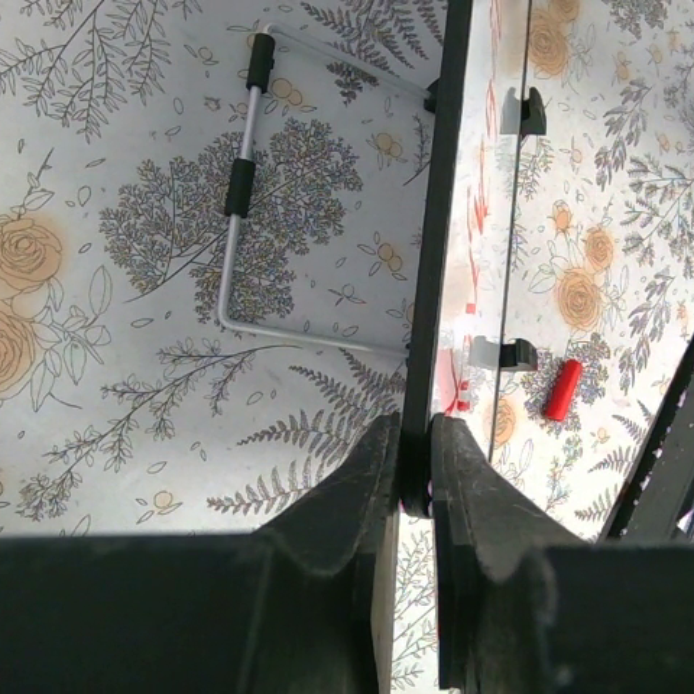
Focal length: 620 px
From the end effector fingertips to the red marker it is 10.3 in.
